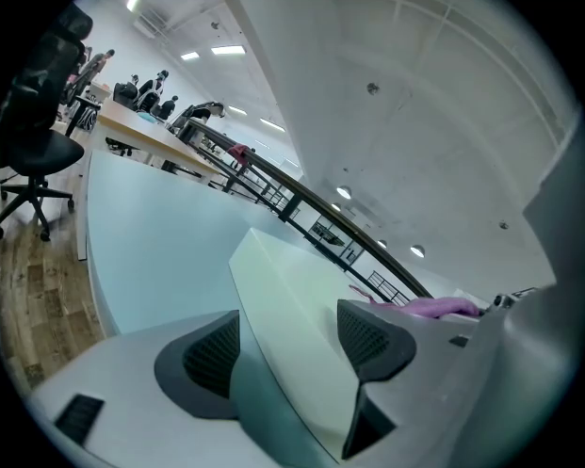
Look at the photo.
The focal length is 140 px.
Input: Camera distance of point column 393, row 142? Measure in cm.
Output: 253 cm
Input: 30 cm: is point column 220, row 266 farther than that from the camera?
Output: no
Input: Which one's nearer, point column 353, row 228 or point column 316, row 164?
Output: point column 353, row 228
